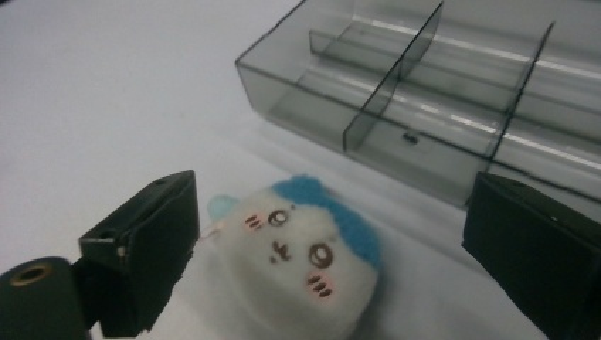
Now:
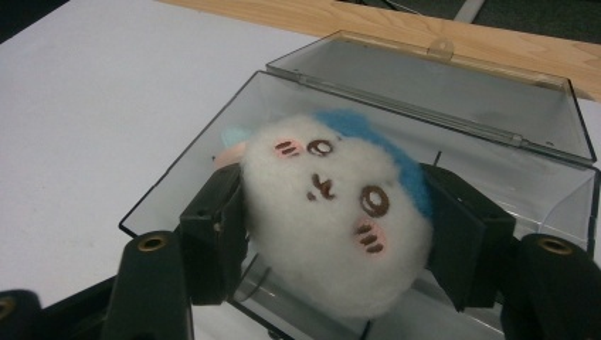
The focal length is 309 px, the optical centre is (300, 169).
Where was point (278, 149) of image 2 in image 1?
moved
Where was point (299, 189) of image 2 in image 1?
moved
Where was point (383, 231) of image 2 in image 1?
moved
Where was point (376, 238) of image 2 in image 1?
moved
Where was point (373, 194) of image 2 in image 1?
moved
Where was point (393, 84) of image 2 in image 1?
out of view
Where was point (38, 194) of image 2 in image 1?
[126, 79]
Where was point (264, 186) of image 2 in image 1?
moved
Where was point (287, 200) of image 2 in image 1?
moved
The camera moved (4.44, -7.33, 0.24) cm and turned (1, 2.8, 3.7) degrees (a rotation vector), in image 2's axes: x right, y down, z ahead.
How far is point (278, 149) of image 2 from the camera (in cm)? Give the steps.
Same point in image 1: it moved, so can't triangulate
Depth by eye ≈ 7.7 cm
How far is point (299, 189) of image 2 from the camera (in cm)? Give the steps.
Same point in image 1: it moved, so can't triangulate
Depth by eye ≈ 7.2 cm
